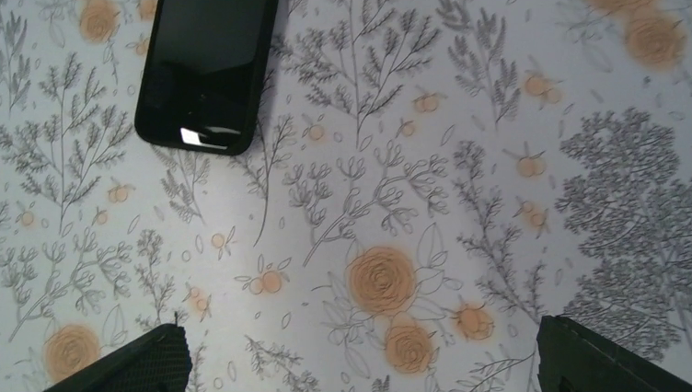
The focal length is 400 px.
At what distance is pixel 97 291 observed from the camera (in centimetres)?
25.4

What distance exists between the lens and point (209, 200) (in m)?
0.248

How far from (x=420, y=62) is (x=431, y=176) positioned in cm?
6.9

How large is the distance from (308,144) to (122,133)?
126 mm

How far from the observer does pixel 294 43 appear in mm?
249

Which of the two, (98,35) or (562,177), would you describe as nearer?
(562,177)

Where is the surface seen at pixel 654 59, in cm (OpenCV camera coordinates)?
(17.2, -7.6, 21.4)

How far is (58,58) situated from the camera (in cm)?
27.5

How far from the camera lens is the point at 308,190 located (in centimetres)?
23.8

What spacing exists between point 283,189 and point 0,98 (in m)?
0.215

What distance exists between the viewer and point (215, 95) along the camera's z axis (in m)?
0.243

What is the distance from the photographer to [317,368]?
8.93 inches

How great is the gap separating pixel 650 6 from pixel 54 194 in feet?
1.256

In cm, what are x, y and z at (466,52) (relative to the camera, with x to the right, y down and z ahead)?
(7.1, -8.4, 23.1)

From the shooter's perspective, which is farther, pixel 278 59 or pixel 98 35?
pixel 98 35

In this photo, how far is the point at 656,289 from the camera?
0.203 meters

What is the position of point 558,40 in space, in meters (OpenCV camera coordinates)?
(0.122, -0.090, 0.223)

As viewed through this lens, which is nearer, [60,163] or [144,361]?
[144,361]

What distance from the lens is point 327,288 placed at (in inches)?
9.08

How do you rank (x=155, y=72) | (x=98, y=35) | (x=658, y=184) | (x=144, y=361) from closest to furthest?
(x=144, y=361), (x=658, y=184), (x=155, y=72), (x=98, y=35)

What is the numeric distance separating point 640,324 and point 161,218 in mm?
282

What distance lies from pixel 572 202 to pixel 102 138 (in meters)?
0.293

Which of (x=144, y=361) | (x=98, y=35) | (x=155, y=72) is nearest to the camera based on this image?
(x=144, y=361)
